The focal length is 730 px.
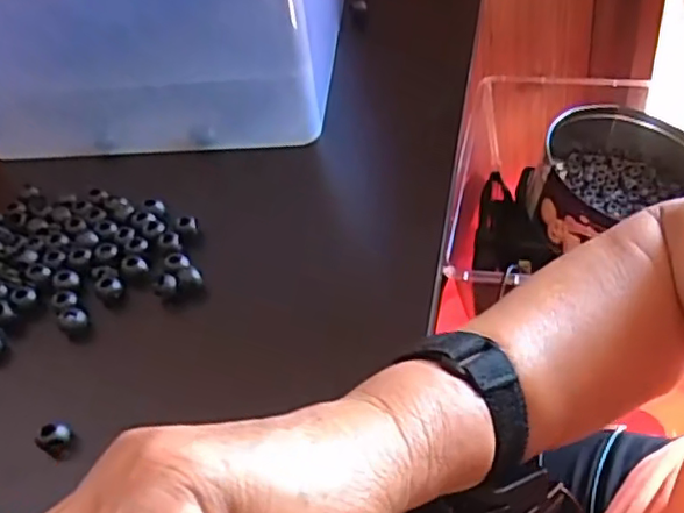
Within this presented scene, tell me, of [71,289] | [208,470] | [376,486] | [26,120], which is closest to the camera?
[208,470]

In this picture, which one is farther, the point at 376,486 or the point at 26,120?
the point at 26,120

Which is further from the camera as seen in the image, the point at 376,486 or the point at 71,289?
the point at 71,289

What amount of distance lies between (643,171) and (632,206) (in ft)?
0.216

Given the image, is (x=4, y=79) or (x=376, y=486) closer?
(x=376, y=486)

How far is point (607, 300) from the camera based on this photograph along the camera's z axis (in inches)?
12.40

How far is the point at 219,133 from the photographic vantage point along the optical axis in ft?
1.859

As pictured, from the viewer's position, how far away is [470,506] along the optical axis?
285 millimetres

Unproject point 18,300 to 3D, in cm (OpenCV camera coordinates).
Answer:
(-19.1, 2.8, 48.0)

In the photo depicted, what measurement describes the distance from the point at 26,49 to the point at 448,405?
14.75 inches

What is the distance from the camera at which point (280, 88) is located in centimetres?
52.6

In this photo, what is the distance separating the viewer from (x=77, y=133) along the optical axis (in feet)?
1.859

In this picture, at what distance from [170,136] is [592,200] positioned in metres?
0.437

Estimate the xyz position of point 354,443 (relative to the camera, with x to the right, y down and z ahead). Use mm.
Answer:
(5, 62, 242)

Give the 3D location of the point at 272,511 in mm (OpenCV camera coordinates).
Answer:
(-19, 73, 212)

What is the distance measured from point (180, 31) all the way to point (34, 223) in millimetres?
163

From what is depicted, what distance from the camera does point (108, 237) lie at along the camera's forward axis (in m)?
0.502

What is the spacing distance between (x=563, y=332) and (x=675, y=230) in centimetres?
8.1

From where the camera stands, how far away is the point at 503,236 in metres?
0.745

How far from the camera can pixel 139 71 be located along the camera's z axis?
51.1cm

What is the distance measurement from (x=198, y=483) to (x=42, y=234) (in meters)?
0.353

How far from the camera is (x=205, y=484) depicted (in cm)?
20.7

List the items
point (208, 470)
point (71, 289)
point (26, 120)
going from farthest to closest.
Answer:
point (26, 120) → point (71, 289) → point (208, 470)
